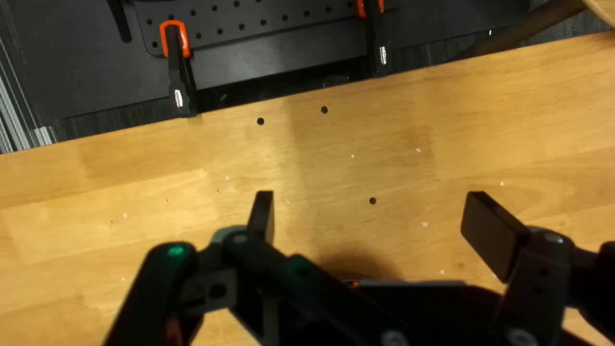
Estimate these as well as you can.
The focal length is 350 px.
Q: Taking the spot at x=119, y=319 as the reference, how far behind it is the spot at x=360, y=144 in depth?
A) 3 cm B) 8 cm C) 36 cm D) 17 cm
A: C) 36 cm
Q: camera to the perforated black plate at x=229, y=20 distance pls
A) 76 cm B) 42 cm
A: B) 42 cm
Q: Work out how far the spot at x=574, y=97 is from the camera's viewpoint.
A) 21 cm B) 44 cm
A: B) 44 cm
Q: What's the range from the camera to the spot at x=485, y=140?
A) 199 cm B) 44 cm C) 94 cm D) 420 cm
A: B) 44 cm
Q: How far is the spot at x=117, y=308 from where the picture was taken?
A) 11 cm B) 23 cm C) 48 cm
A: C) 48 cm
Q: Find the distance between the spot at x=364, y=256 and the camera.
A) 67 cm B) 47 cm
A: B) 47 cm
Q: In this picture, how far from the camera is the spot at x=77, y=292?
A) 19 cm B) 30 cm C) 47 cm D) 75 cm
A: C) 47 cm
